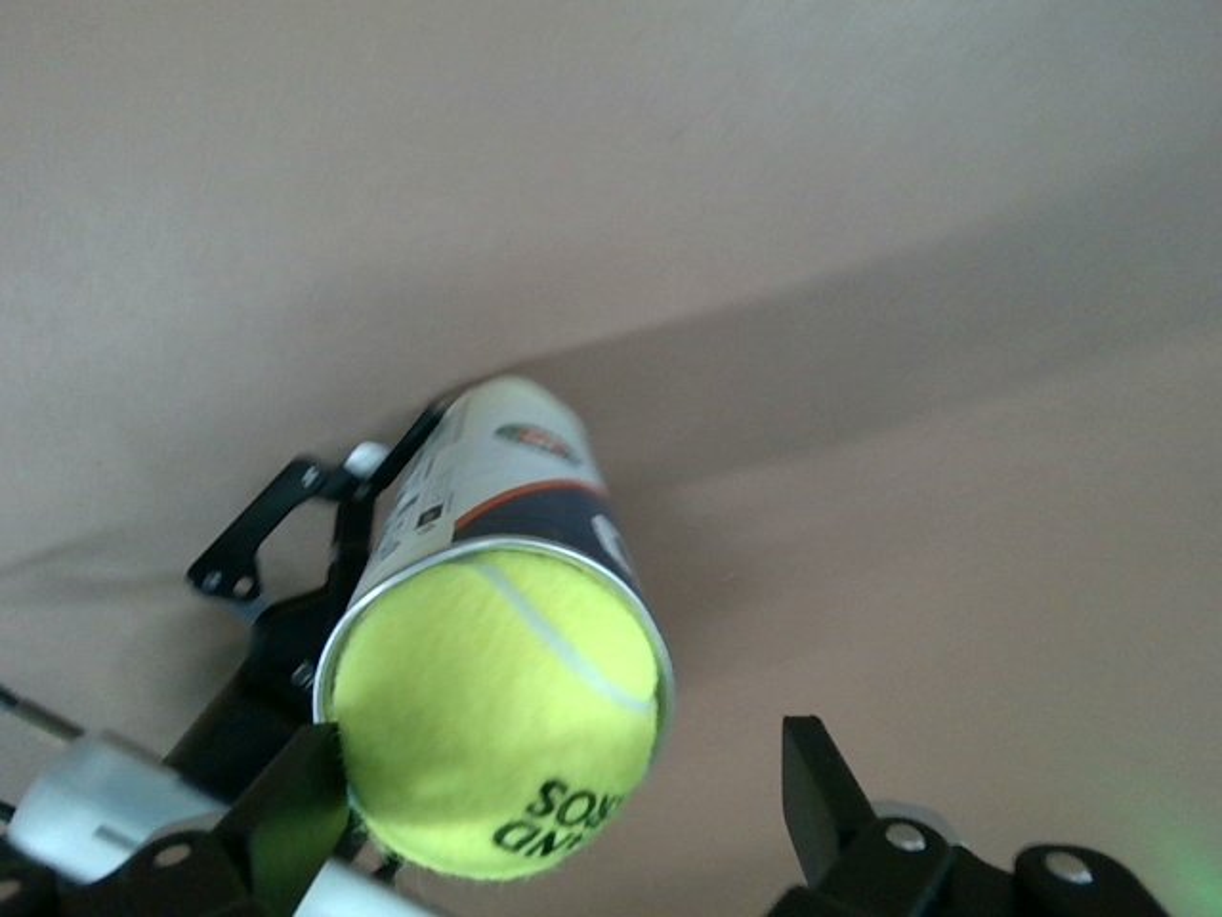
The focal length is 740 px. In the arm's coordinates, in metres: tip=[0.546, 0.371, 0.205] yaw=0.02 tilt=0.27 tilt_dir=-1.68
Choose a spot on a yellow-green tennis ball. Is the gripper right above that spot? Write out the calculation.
Yellow-green tennis ball: pixel (493, 702)
Where the gripper would land: (567, 730)
Gap right in the picture ≈ -0.013 m
Gap up in the picture ≈ 0.020 m
Picture right, in the arm's axes = (cos(yaw), sin(yaw)) = (cos(0.02), sin(0.02)) = (1.000, 0.020)
Picture up, in the arm's axes = (-sin(yaw), cos(yaw)) = (-0.020, 1.000)
Move = gap right × picture right + gap up × picture up = -0.013 × (1.000, 0.020) + 0.020 × (-0.020, 1.000) = (-0.013, 0.020) m
New position = tip + move = (0.546, 0.371) + (-0.013, 0.020) = (0.533, 0.391) m
Length of the move = √((-0.013)² + 0.020²) = 0.024 m
Lined up (within 0.02 m)? 0.024 ≥ 0.02, so no
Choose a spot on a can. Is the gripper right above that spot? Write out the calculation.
Can: pixel (506, 476)
Where the gripper would land: (567, 730)
Gap right in the picture ≈ -0.019 m
Gap up in the picture ≈ 0.039 m
Picture right, in the arm's axes = (cos(yaw), sin(yaw)) = (cos(0.02), sin(0.02)) = (1.000, 0.020)
Picture up, in the arm's axes = (-sin(yaw), cos(yaw)) = (-0.020, 1.000)
Move = gap right × picture right + gap up × picture up = -0.019 × (1.000, 0.020) + 0.039 × (-0.020, 1.000) = (-0.020, 0.039) m
New position = tip + move = (0.546, 0.371) + (-0.020, 0.039) = (0.526, 0.410) m
Length of the move = √((-0.020)² + 0.039²) = 0.044 m
Lined up (within 0.02 m)? 0.044 ≥ 0.02, so no
